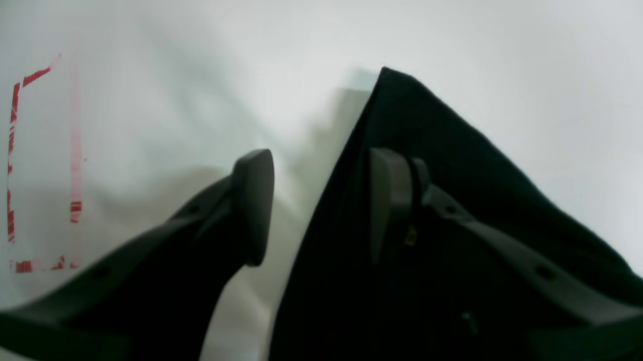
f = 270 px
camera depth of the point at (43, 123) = 0.205 m.
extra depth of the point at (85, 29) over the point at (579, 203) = 0.090 m.
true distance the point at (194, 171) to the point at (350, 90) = 0.104 m.
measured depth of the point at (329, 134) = 0.148 m.
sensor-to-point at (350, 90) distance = 0.148 m.
